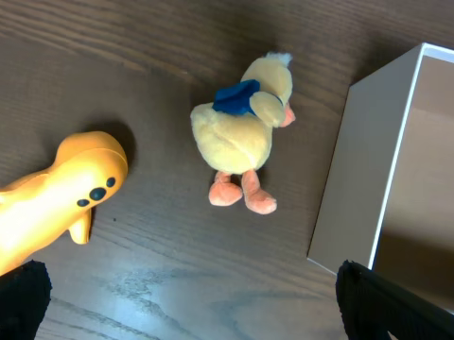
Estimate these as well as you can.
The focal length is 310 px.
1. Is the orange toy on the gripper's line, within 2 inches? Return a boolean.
False
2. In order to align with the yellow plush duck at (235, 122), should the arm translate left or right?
Right
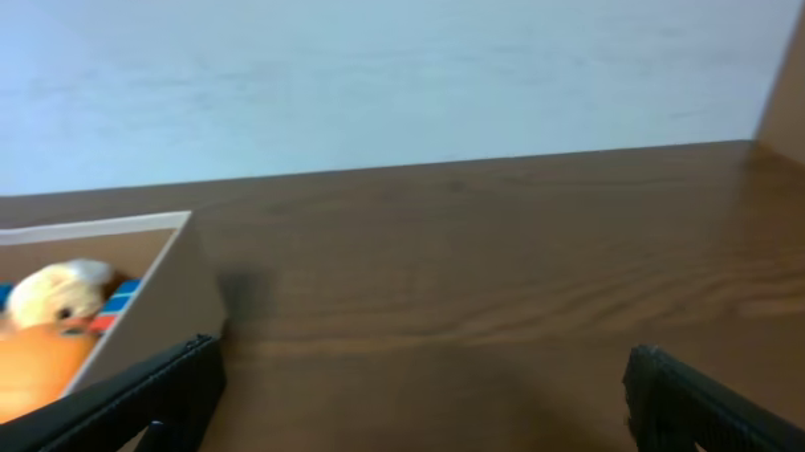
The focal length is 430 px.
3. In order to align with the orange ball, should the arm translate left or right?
Left
